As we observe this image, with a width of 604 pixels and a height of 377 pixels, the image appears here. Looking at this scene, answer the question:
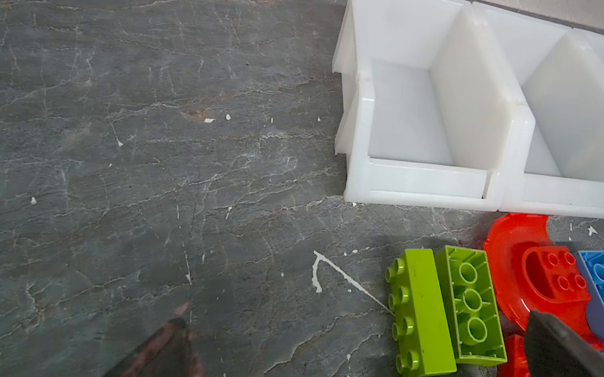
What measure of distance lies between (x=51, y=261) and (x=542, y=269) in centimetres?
30.9

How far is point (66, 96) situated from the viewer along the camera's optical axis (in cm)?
27.3

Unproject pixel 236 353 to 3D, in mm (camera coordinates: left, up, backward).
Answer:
(32, -82, -208)

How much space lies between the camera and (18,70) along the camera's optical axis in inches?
10.99

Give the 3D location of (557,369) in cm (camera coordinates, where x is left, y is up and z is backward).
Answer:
(-6.1, -4.0, -7.8)

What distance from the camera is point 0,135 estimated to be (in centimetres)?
25.3

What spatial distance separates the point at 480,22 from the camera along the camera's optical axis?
0.885 feet

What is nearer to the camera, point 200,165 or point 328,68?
point 200,165

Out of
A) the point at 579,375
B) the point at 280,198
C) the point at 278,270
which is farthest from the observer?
the point at 280,198

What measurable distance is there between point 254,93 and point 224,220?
0.111 metres

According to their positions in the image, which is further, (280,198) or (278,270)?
(280,198)

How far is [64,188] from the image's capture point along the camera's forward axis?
0.792ft

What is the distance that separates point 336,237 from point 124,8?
0.270 m

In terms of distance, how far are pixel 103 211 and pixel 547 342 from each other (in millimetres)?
238

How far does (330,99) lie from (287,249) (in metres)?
0.137

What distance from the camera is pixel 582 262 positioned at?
0.769ft

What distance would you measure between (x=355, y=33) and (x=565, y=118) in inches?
9.21

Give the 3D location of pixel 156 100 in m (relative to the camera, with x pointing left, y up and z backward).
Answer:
(0.108, 0.065, -0.283)

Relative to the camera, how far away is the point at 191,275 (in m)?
0.224

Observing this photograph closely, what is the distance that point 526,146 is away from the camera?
227mm

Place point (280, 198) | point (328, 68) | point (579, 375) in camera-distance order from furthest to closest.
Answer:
point (328, 68), point (280, 198), point (579, 375)

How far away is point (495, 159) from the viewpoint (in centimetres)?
24.0

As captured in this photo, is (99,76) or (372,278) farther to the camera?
(99,76)
